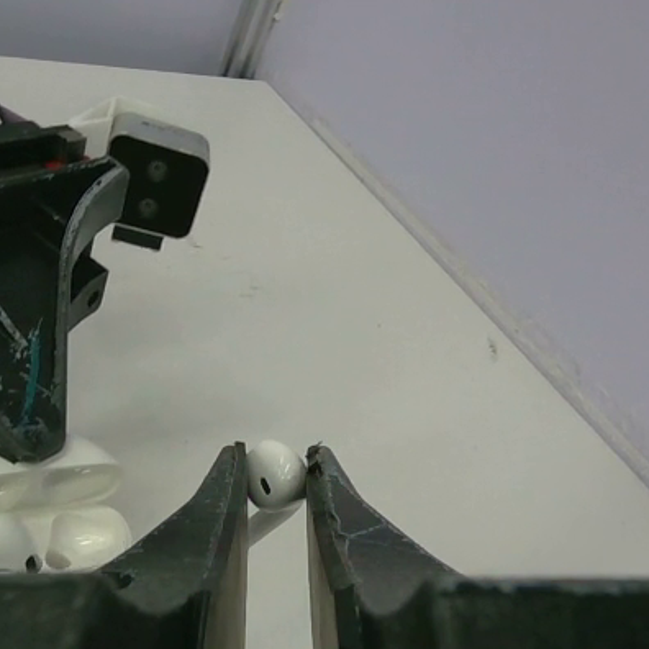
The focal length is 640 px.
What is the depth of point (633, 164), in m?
0.511
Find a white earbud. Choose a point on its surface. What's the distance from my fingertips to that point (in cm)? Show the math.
Where the fingertips would meet: at (280, 458), depth ≈ 14.9 cm
White earbud: at (276, 466), depth ≈ 14.0 cm
Forward = object depth - fingertip depth = 14.0 - 14.9 = -0.9 cm
Right of the fingertips ≈ -0.1 cm
Down from the fingertips ≈ 0.1 cm
Straight-line distance = √(forward² + right² + down²) = √((-0.9)² + (-0.1)² + 0.1²) = 0.9 cm
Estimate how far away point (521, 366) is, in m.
0.598
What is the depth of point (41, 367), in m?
0.170
